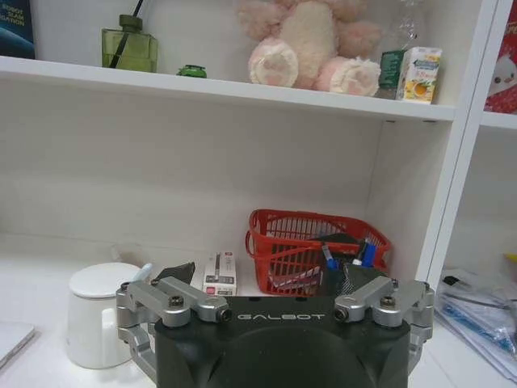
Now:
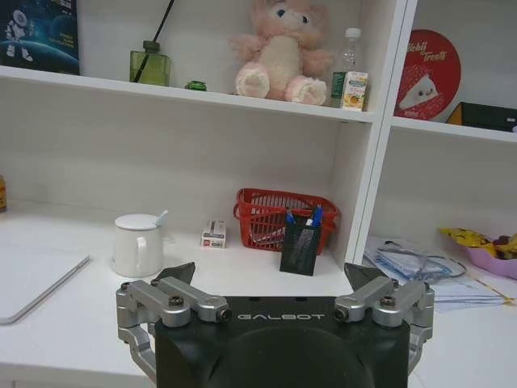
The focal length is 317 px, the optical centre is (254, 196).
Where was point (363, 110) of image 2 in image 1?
[434, 103]
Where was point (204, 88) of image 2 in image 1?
[204, 75]
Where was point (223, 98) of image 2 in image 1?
[231, 88]
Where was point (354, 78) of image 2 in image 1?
[421, 56]
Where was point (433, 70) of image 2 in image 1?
[514, 48]
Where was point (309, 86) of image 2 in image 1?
[357, 69]
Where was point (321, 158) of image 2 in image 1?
[356, 168]
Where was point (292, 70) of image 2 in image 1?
[325, 50]
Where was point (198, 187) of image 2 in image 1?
[197, 209]
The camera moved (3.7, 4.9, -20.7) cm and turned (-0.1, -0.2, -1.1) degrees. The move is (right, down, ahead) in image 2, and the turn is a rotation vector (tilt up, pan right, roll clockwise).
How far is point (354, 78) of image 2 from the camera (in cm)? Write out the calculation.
Same point in image 1: (421, 56)
Lens distortion: small
Without the rotation = (421, 56) rotated by (0.1, 0.2, 1.1) degrees = (425, 58)
Disparity in x = 425 - 354 = 71 px
Pixels from centre = 425 - 254 = 171 px
Depth = (focal length · move right - pixels from centre · move ahead) / disparity = (317 · 3.7 - 171 · (-20.7)) / 71 = (1172.9 - (-3539.7)) / 71 = 4712.6 / 71 = 66.4 cm
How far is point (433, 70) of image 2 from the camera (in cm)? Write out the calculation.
Same point in image 1: (514, 48)
Lens distortion: small
Without the rotation = (514, 48) rotated by (0.1, 0.2, 1.1) degrees = (519, 52)
Disparity in x = 519 - 433 = 86 px
Pixels from centre = 519 - 254 = 265 px
Depth = (focal length · move right - pixels from centre · move ahead) / disparity = (317 · 3.7 - 265 · (-20.7)) / 86 = (1172.9 - (-5485.5)) / 86 = 6658.4 / 86 = 77.4 cm
